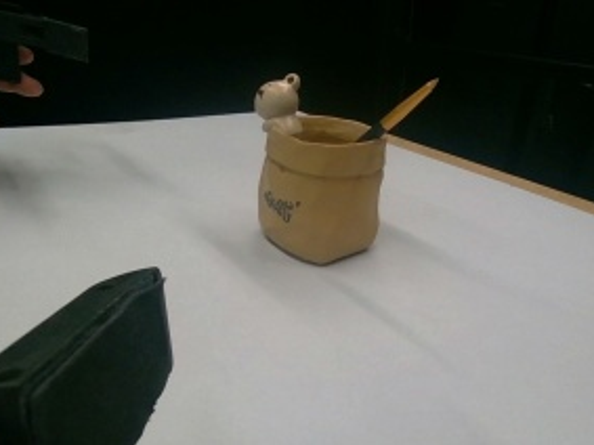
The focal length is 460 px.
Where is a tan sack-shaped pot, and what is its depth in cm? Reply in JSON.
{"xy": [324, 171], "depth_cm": 26.2}
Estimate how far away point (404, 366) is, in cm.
21.5
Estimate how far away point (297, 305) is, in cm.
25.2
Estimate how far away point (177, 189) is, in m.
0.390
